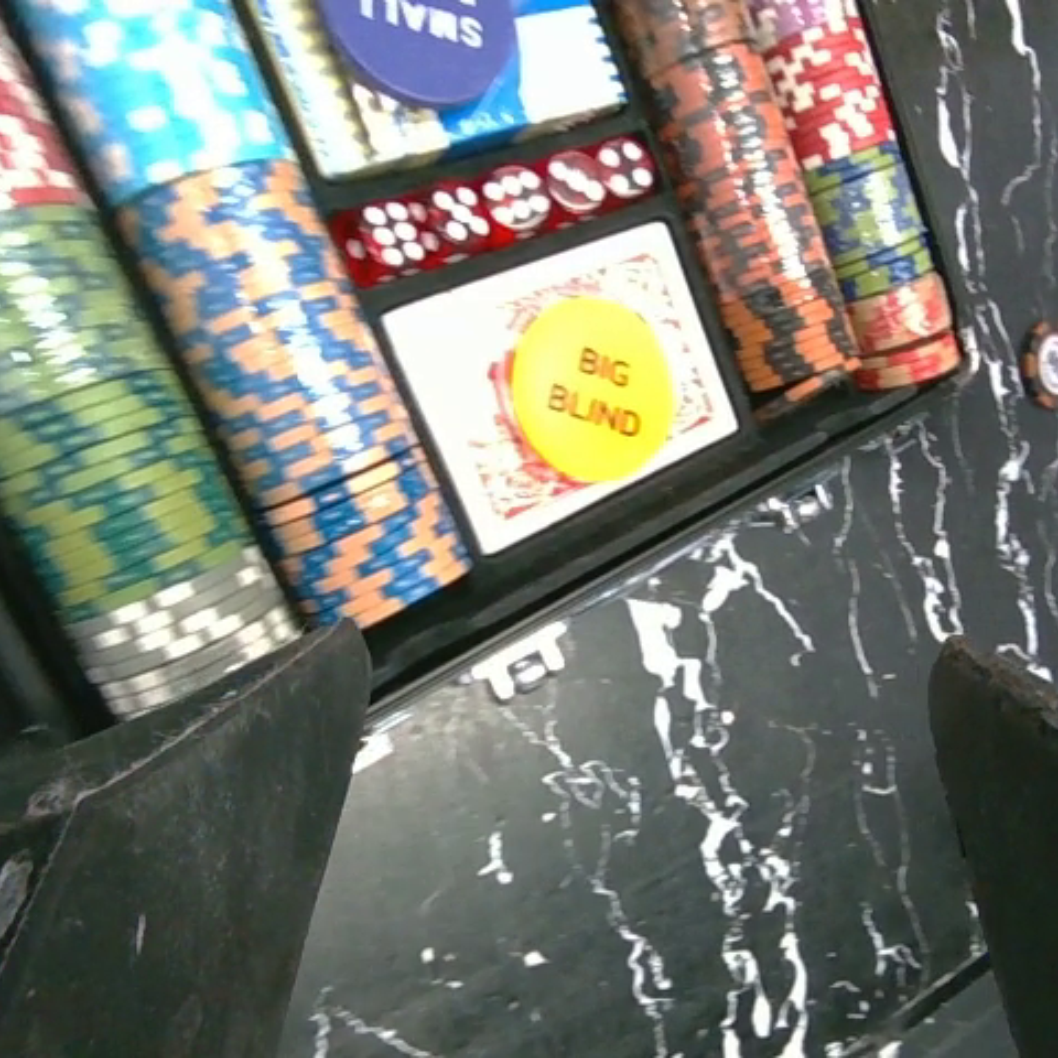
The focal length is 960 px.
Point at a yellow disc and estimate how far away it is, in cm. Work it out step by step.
Pixel: (591, 380)
Edges: (592, 298), (592, 481)
Apparent size = 481 - 298 = 183 px
Real size: about 4.8 cm
Distance from the camera = focal length * real size / apparent size = 960 * 4.8 / 183 = 25.2 cm
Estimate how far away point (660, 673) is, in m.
0.311
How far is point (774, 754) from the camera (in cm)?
33.8
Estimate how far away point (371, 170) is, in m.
0.229
